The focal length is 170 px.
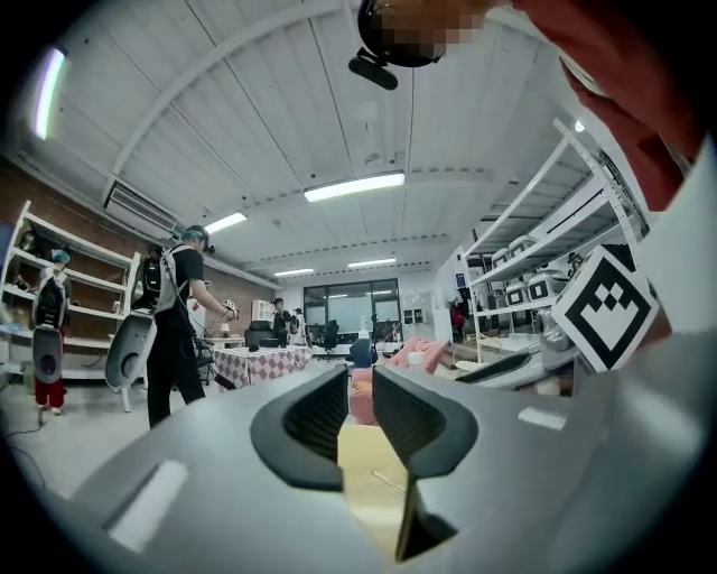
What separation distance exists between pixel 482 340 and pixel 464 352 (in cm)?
159.0

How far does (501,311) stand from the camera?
4.592 feet

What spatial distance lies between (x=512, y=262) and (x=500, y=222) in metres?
0.407

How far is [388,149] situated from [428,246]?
2.549 meters

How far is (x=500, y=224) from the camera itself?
1.310 m

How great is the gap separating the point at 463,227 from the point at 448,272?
2.090m

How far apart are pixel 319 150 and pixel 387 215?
5.363 feet

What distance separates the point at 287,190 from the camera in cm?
209.4

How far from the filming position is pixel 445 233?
351.4cm

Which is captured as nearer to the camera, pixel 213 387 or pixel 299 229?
pixel 213 387

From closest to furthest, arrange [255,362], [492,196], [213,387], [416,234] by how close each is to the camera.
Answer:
[255,362] < [213,387] < [492,196] < [416,234]

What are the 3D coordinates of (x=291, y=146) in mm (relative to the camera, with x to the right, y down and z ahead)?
(-695, -1485, 1467)

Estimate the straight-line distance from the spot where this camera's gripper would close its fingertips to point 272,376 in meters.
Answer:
1.517

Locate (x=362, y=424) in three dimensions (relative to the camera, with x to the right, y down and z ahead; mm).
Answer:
(40, 896, 885)

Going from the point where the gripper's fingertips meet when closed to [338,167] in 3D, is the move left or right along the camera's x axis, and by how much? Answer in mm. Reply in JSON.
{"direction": "left", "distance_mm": 218}

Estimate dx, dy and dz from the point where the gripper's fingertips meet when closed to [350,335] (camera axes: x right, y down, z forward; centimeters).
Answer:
(-18.8, 153.8, 484.2)

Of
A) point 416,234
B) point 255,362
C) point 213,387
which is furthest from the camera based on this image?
point 416,234

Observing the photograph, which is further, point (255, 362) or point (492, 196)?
point (492, 196)

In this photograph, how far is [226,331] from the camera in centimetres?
338.0

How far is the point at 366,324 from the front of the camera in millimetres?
4913

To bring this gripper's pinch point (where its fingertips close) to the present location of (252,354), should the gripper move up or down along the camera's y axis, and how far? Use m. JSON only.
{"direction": "down", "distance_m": 0.535}

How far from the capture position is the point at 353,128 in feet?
4.407

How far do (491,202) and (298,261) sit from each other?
14.324ft

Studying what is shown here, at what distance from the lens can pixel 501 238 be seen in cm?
159.3

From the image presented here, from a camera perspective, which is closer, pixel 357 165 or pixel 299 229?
pixel 357 165

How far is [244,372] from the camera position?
39.76 inches

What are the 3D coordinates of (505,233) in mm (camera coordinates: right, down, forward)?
(1688, -558, 1494)
